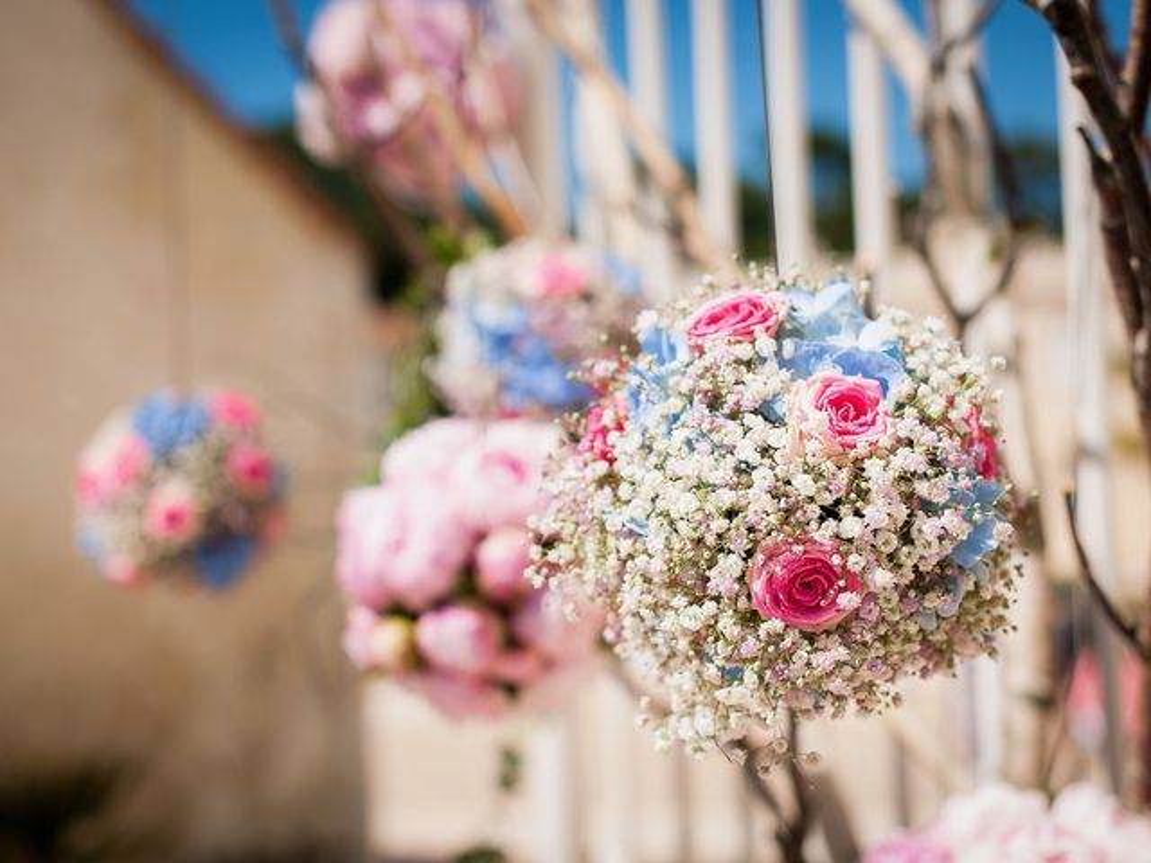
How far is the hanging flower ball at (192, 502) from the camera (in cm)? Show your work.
Edges: (75, 489), (287, 489)
Physical size ≈ 27.8 cm
Size in pixels = 287 - 75 = 212 px
Focal length ≈ 1110 px
Depth = focal length × physical size / size in pixels = 1110 × 27.8 / 212 = 145.6 cm
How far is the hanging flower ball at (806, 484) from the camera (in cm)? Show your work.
Edges: (531, 554), (1023, 554)
Physical size ≈ 26.1 cm
Size in pixels = 1023 - 531 = 492 px
Depth = focal length × physical size / size in pixels = 1110 × 26.1 / 492 = 58.9 cm
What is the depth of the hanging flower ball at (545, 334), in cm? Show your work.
Edges: (436, 323), (630, 323)
Physical size ≈ 21.3 cm
Size in pixels = 630 - 436 = 194 px
Depth = focal length × physical size / size in pixels = 1110 × 21.3 / 194 = 121.9 cm
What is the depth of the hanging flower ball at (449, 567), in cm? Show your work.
Edges: (464, 418), (464, 716)
Physical size ≈ 26.3 cm
Size in pixels = 716 - 418 = 298 px
Depth = focal length × physical size / size in pixels = 1110 × 26.3 / 298 = 98.0 cm
